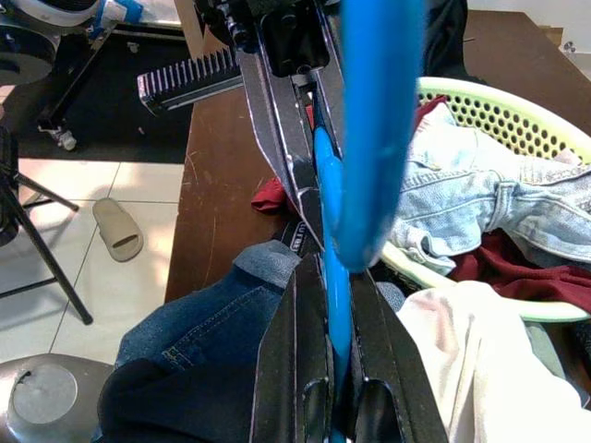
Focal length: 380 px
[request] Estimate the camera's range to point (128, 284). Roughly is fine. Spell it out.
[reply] one hundred one centimetres
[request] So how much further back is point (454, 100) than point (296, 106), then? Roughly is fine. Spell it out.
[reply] thirty-two centimetres
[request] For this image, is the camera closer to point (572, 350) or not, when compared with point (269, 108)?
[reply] no
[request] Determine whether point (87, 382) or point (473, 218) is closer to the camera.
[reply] point (473, 218)
